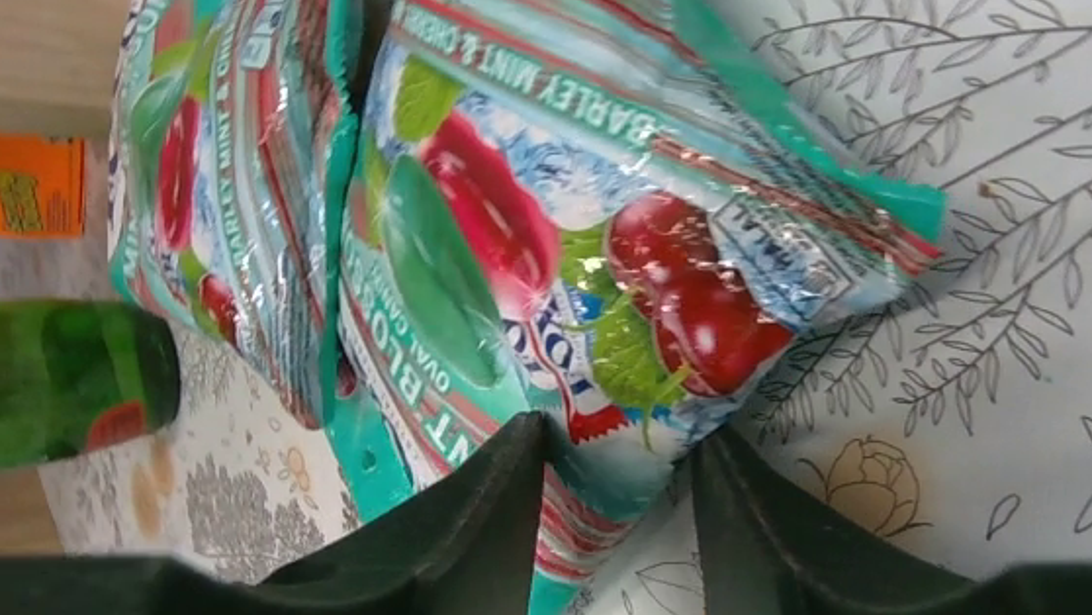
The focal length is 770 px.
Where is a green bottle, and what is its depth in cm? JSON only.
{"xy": [87, 369], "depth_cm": 30.7}
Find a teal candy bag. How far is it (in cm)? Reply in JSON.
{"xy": [599, 218], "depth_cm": 12.3}
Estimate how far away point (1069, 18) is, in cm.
10.4
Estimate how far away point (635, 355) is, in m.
0.124
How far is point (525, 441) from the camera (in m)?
0.127
